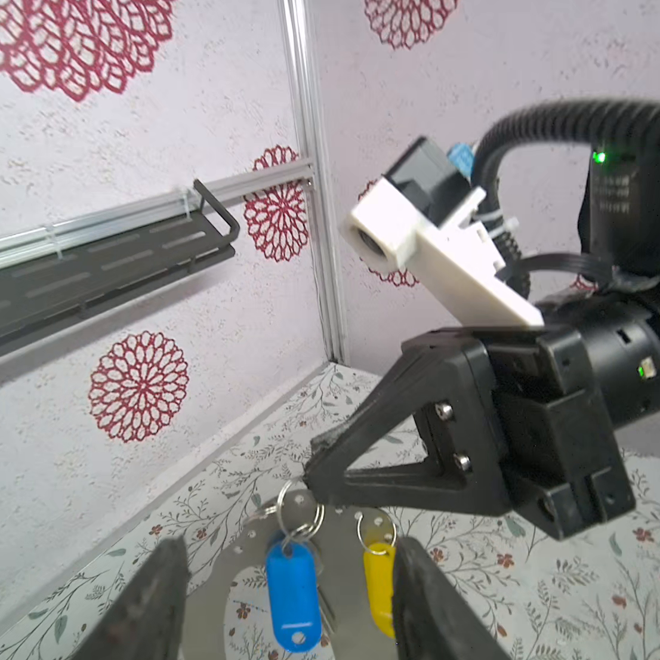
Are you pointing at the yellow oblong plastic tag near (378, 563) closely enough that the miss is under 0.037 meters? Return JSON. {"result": false}
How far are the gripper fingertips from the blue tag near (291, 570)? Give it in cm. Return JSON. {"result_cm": 9.2}
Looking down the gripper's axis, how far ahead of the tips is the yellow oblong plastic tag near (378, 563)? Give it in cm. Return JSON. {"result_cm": 5.2}
